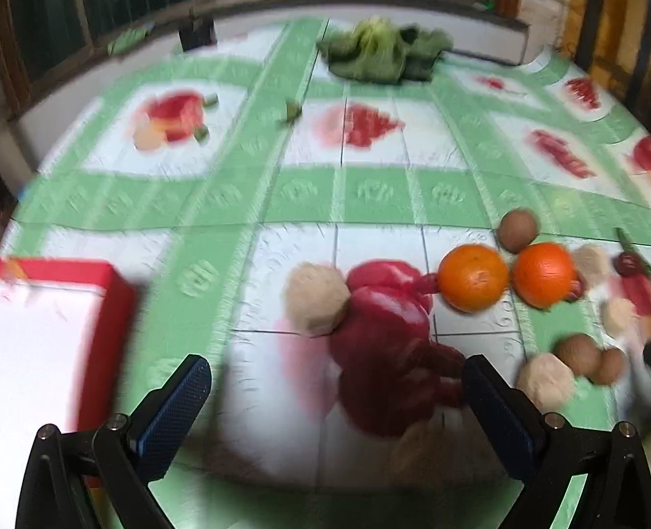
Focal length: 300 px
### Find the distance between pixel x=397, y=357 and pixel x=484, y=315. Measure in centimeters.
Around 4.8 centimetres.

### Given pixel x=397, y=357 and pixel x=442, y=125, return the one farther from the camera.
Pixel x=442, y=125 is further.

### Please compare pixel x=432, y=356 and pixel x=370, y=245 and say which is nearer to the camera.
The closer one is pixel x=432, y=356.

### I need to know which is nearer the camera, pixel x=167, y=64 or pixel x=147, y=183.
That would be pixel x=147, y=183.

